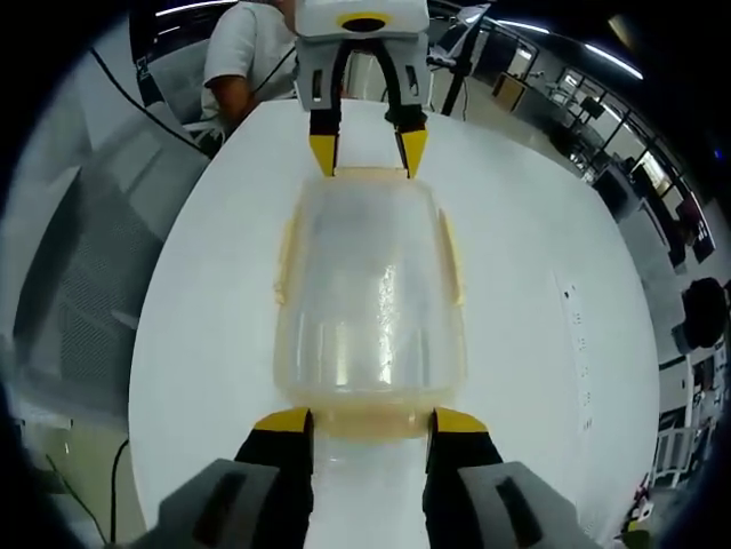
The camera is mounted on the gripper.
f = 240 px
The depth at the spot at pixel (202, 212) is 0.261 m.
From the lens, the spot at pixel (272, 207) is about 0.274 m away.
Relative to the camera, the spot at pixel (539, 429) sits at a depth of 0.197 m.
The spot at pixel (179, 421) lies at a distance from the spot at pixel (240, 140) of about 0.451 m.
Of the spot at pixel (202, 344) and the spot at pixel (240, 140), nearest the camera position is the spot at pixel (202, 344).
The spot at pixel (509, 345) has a depth from the camera of 0.237 m.
